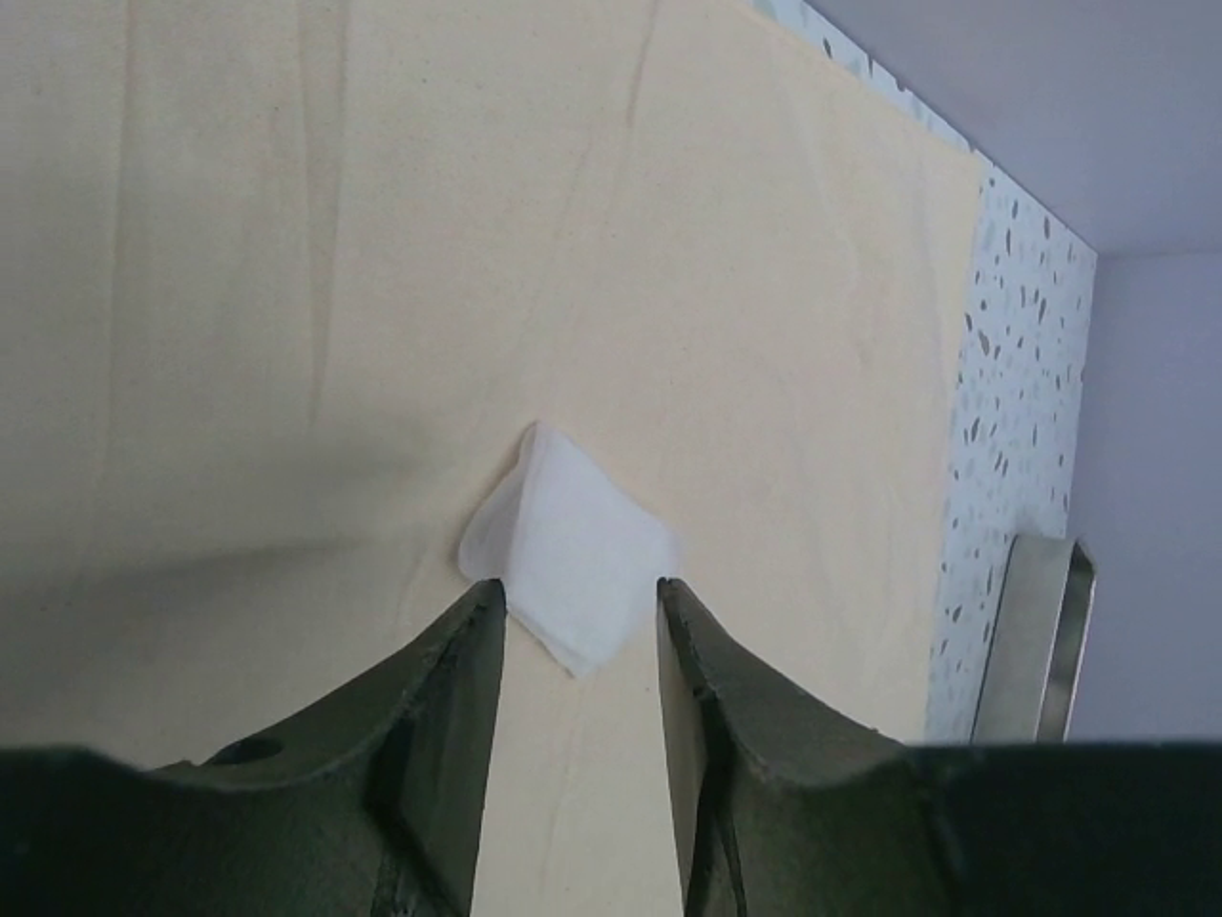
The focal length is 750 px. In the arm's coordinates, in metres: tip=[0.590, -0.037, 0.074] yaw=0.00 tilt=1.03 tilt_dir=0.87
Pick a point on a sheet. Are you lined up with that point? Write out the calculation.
Sheet: pixel (333, 243)
Going straight down, the gripper lands at: (431, 544)
Error right in the picture ≈ -0.024 m
Error up in the picture ≈ 0.069 m
Picture right, in the arm's axes = (cos(yaw), sin(yaw)) = (cos(0.00), sin(0.00)) = (1.000, 0.000)
Picture up, in the arm's axes = (-sin(yaw), cos(yaw)) = (0.000, 1.000)
Move = error right × picture right + error up × picture up = -0.024 × (1.000, 0.000) + 0.069 × (0.000, 1.000) = (-0.024, 0.069) m
New position = tip + move = (0.590, -0.037) + (-0.024, 0.069) = (0.566, 0.032) m
Length of the move = √((-0.024)² + 0.069²) = 0.073 m
Lined up (within 0.02 m)? 0.073 ≥ 0.02, so no
